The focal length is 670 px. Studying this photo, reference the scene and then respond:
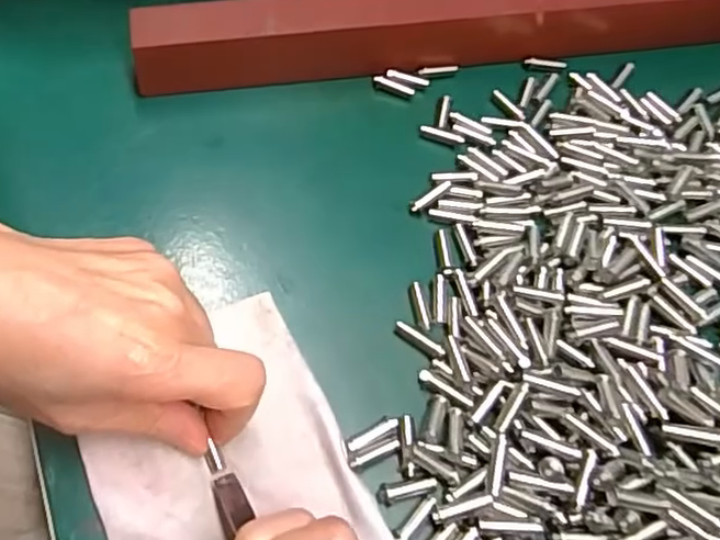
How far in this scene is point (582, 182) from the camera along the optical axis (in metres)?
0.333

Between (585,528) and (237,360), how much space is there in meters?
0.135

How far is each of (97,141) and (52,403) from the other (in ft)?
0.476

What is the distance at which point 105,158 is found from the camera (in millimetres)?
303

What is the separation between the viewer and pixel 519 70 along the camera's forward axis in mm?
363

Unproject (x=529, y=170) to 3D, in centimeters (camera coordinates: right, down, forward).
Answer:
(7.6, -4.9, 33.0)

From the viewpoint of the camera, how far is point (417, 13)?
321 mm

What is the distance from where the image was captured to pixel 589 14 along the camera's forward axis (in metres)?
0.378

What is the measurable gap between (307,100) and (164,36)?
0.266 feet

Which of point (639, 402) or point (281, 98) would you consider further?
point (281, 98)

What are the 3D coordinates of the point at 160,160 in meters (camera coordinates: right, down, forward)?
(-0.096, -0.052, 0.306)

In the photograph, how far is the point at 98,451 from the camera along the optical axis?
247 millimetres

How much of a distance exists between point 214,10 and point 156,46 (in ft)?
0.113

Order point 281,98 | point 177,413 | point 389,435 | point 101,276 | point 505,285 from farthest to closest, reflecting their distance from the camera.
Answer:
point 281,98 → point 505,285 → point 389,435 → point 177,413 → point 101,276

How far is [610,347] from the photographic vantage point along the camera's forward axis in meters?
0.299

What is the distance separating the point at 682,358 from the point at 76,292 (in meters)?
0.229

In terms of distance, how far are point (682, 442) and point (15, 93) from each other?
0.324 m

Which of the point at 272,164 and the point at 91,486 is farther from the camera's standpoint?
the point at 272,164

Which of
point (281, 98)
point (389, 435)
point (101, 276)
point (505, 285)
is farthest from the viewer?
point (281, 98)

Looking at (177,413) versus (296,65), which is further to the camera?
(296,65)

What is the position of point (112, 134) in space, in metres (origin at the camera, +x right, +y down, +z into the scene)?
(-0.122, -0.066, 0.308)

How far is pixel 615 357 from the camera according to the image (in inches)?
11.74

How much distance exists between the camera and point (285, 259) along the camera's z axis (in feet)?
0.974
